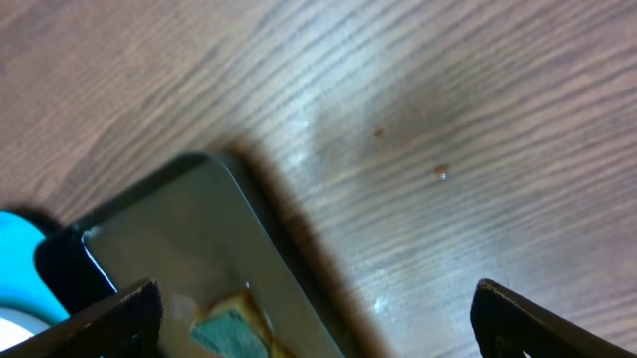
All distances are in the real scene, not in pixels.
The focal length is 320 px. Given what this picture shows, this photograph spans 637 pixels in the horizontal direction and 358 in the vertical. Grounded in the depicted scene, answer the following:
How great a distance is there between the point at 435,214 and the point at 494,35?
0.117m

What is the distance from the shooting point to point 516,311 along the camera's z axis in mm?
74

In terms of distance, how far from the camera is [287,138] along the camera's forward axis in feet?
0.742

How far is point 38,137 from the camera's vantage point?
0.261 m

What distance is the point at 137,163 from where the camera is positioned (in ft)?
0.826

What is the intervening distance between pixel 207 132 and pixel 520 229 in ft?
0.746

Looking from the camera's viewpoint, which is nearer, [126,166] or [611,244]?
[611,244]

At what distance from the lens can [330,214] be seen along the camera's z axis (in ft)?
0.775

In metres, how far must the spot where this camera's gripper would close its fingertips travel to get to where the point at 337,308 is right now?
0.178

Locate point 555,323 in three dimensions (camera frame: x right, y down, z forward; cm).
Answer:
(5.0, 3.0, 6.6)

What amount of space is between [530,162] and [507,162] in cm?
1.4

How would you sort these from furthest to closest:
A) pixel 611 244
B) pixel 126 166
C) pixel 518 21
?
pixel 126 166, pixel 611 244, pixel 518 21

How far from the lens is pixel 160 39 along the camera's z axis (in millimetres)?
222

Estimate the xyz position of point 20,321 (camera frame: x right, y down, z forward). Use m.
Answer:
(-0.288, 0.141, 0.313)

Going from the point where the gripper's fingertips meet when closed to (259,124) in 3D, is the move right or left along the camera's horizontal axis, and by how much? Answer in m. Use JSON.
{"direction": "left", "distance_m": 0.039}

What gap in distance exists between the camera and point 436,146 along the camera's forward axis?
21.1 cm

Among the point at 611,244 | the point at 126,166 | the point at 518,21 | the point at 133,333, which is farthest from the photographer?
the point at 126,166

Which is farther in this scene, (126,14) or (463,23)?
(126,14)

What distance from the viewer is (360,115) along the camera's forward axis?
21.3 centimetres

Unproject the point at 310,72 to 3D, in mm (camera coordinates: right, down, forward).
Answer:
(-4, -69, 211)

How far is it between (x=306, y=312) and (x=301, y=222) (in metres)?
0.078

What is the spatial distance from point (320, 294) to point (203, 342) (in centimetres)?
9.9

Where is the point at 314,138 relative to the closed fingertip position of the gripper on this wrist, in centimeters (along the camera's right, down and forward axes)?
(-0.1, -6.2, 12.8)

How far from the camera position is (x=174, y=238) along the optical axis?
10.28 inches

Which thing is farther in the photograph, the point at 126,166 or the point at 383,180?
the point at 126,166

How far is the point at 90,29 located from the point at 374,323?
306 mm

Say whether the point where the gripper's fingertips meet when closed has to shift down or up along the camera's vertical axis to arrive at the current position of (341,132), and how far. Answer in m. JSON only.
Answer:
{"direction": "up", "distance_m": 0.065}
